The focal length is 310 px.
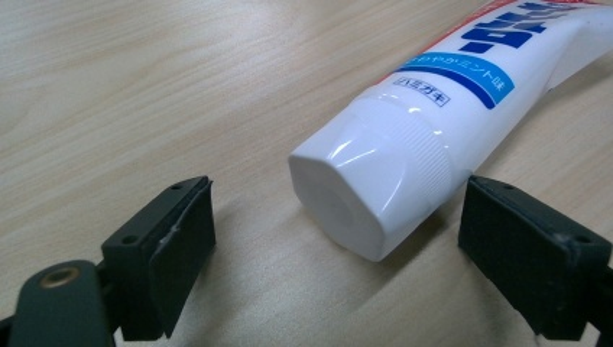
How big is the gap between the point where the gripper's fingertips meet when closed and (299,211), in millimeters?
14

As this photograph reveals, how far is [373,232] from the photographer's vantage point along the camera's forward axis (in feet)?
0.259

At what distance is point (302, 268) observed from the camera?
0.340ft

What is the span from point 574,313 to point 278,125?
0.345 ft

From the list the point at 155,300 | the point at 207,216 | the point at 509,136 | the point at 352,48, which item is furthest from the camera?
the point at 352,48

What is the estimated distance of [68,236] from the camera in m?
0.107

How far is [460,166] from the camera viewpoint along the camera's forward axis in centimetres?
8.5

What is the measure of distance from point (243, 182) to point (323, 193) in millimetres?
41

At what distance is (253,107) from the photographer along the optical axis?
13.3 cm

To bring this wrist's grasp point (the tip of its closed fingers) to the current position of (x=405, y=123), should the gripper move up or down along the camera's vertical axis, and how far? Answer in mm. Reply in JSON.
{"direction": "up", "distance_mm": 20}

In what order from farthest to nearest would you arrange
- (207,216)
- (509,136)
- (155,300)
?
(509,136)
(207,216)
(155,300)

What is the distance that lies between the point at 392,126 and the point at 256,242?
0.059 m

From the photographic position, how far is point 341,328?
0.313ft

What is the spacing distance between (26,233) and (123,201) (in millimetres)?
33

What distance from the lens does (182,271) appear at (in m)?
0.073

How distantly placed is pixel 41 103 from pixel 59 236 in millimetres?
64

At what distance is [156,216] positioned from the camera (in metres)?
0.070

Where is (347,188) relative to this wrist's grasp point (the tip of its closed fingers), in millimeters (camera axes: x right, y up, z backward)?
(0, 4, 37)

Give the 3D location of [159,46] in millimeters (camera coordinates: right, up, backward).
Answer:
(-70, 61, -149)

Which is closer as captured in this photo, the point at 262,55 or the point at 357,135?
the point at 357,135

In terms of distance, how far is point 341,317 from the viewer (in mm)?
97

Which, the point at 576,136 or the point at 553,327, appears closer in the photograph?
the point at 553,327

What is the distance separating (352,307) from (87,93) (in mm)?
139

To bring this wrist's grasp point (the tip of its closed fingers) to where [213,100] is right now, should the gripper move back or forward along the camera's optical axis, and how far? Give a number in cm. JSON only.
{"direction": "forward", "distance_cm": 2.1}

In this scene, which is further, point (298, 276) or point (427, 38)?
point (427, 38)

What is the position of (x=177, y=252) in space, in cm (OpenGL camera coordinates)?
(-2.9, -1.8, -7.1)

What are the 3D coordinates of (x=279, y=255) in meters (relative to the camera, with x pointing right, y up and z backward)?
(-0.009, -0.027, -0.105)
